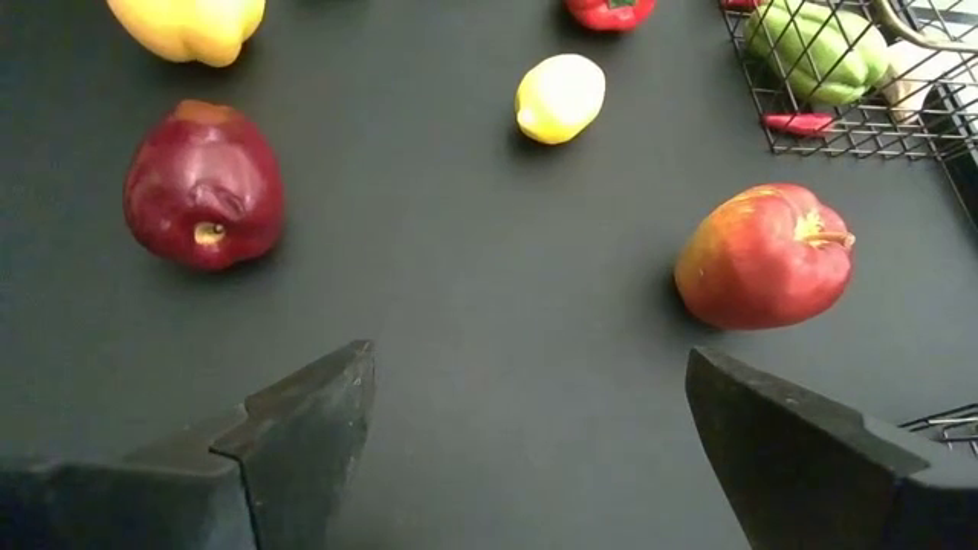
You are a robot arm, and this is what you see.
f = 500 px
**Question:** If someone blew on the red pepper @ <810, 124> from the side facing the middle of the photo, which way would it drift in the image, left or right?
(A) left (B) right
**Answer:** B

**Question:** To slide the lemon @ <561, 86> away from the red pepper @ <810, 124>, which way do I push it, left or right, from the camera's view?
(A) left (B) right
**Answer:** A

